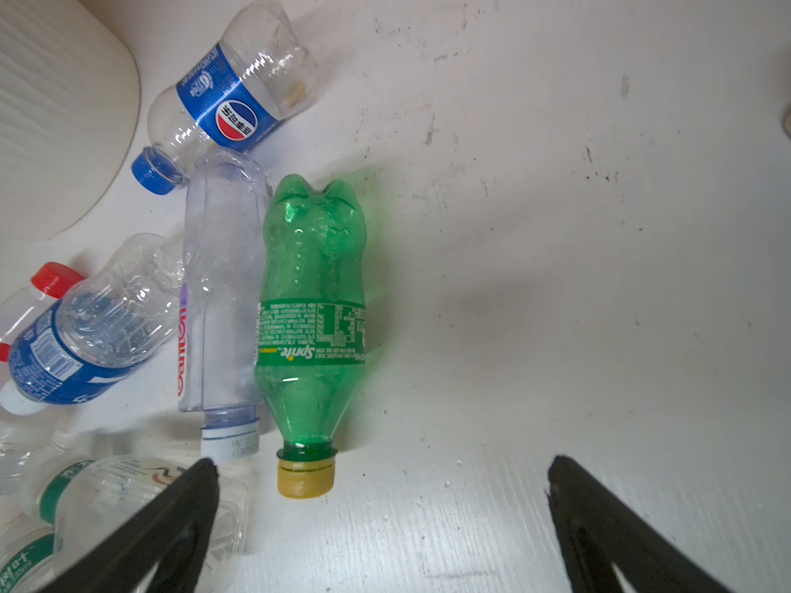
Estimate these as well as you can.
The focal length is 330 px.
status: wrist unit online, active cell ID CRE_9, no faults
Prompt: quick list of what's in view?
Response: plastic bottles, white rounded object, white surface, gripper fingers

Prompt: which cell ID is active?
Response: CRE_9

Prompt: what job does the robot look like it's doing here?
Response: It looks like it's picking up or sorting empty plastic bottles.

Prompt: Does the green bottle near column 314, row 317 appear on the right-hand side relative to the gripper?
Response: No.

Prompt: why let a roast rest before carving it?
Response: Resting lets the juices settle back into the meat so less runs out when you cut it.

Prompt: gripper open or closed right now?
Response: open

